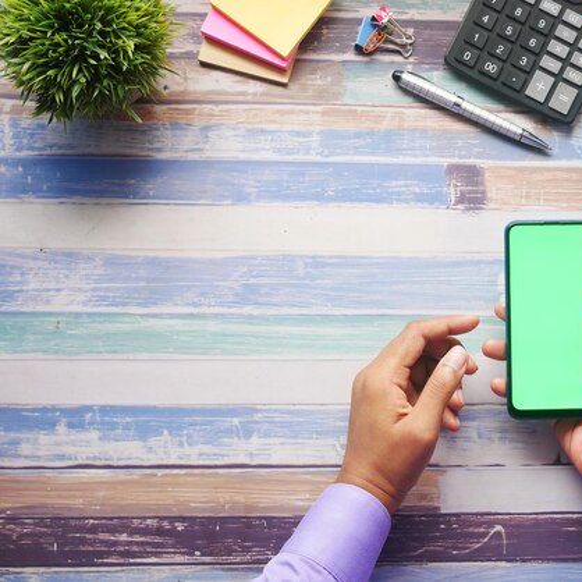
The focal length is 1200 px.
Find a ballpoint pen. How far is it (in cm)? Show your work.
Location: (465, 109)
Edge pixels: (393, 74), (550, 148)
Apparent size = sqrt((550 - 393)^2 + (148 - 74)^2) = 174 px
True size ≈ 14.2 cm
Depth = focal length * true size / apparent size = 1200 * 14.2 / 174 = 97.9 cm
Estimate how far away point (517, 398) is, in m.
0.932
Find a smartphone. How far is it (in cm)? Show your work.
Location: (552, 318)
Edge pixels: (552, 222), (553, 417)
Apparent size = sqrt((553 - 552)^2 + (417 - 222)^2) = 195 px
True size ≈ 15.2 cm
Depth = focal length * true size / apparent size = 1200 * 15.2 / 195 = 93.5 cm
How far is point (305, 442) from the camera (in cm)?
96.4
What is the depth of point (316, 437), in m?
0.964
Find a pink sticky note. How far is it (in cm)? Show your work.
Location: (241, 41)
Edge pixels: (205, 21), (290, 66)
Apparent size = sqrt((290 - 205)^2 + (66 - 21)^2) = 96 px
True size ≈ 7.8 cm
Depth = focal length * true size / apparent size = 1200 * 7.8 / 96 = 97.5 cm
